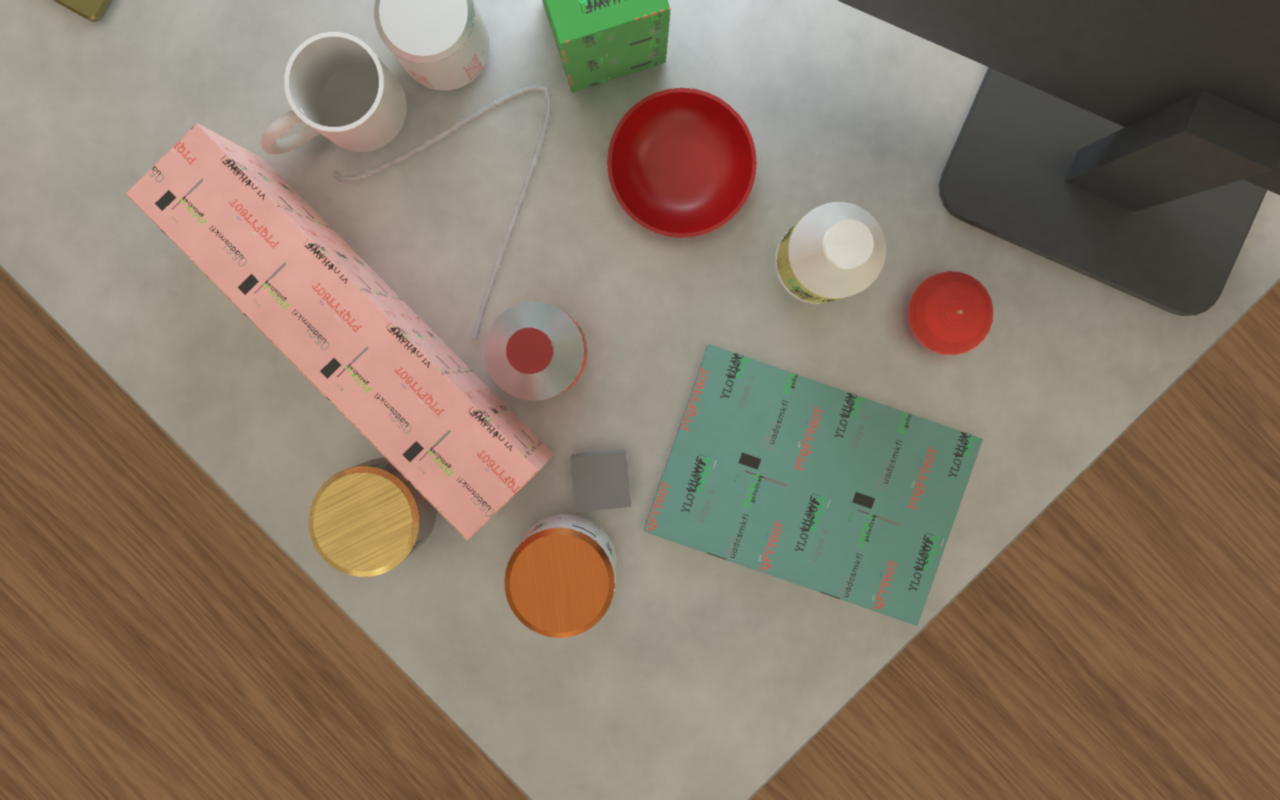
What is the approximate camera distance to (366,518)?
1.128 m

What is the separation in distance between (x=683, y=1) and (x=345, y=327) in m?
0.371

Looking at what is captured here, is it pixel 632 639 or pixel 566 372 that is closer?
pixel 566 372

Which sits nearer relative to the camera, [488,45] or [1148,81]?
[1148,81]

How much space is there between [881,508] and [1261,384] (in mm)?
975

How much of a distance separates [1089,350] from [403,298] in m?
0.501

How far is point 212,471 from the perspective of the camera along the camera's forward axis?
123.7 centimetres

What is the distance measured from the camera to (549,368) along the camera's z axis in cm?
110.8

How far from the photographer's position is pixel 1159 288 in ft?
4.018

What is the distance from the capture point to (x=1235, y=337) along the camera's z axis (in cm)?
201.1

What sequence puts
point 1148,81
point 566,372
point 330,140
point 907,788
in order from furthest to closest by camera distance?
point 907,788 → point 330,140 → point 566,372 → point 1148,81

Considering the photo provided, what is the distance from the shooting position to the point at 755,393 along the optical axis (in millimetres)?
1221

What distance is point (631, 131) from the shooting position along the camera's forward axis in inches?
47.85

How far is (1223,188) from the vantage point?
1.223m

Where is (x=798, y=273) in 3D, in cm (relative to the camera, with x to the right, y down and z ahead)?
(10.3, -8.2, 110.4)

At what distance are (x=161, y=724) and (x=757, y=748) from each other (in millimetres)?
1027

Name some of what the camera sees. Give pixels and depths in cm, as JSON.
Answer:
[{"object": "can", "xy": [435, 39], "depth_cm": 110.9}, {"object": "box", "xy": [341, 326], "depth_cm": 104.9}]

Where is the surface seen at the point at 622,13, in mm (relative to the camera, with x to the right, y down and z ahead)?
(-11, -238, 1043)
